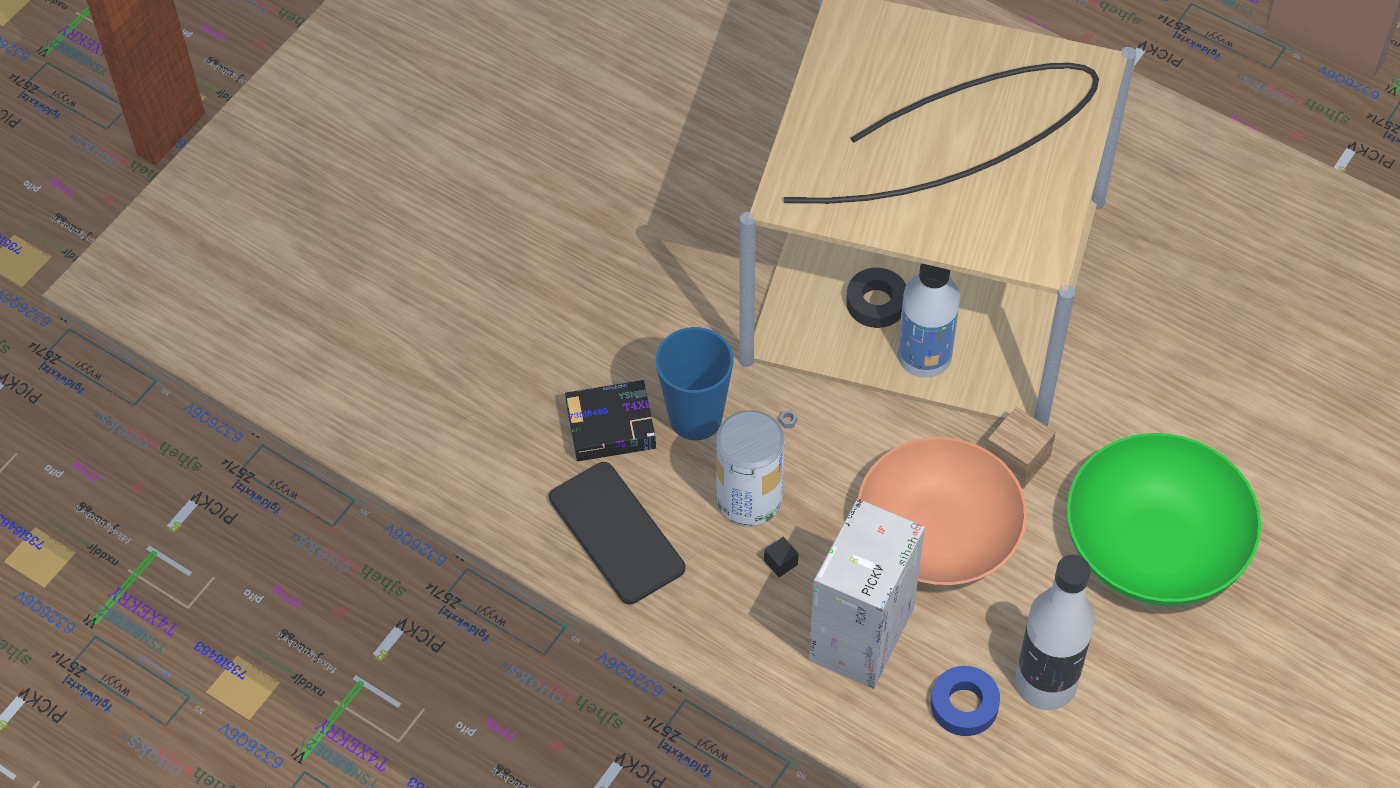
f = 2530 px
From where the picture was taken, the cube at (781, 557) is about 2.5 meters away.
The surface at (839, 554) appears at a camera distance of 2.3 meters.
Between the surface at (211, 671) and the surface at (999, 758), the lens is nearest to the surface at (999, 758).
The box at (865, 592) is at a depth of 2.3 meters.
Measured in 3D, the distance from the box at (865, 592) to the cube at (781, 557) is 0.2 meters.
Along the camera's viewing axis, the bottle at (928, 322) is 2.5 meters out.
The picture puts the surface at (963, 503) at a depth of 2.5 meters.
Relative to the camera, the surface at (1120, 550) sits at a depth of 2.5 meters.
